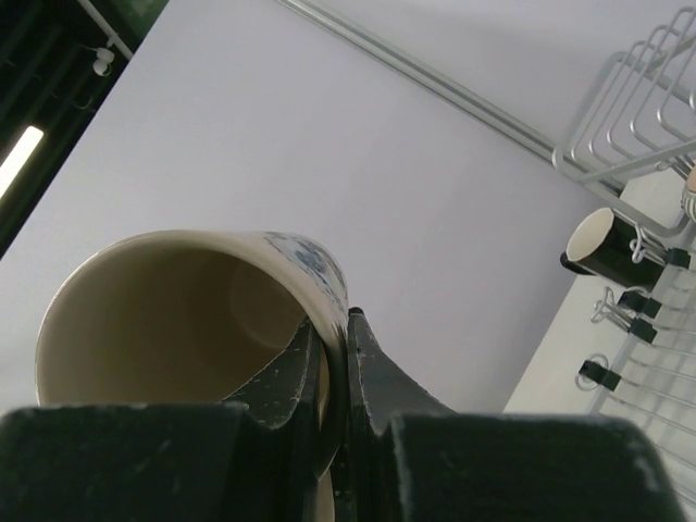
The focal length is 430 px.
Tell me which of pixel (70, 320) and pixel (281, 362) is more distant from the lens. pixel (70, 320)
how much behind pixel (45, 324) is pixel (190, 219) around 666mm
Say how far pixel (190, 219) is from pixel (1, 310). around 380mm
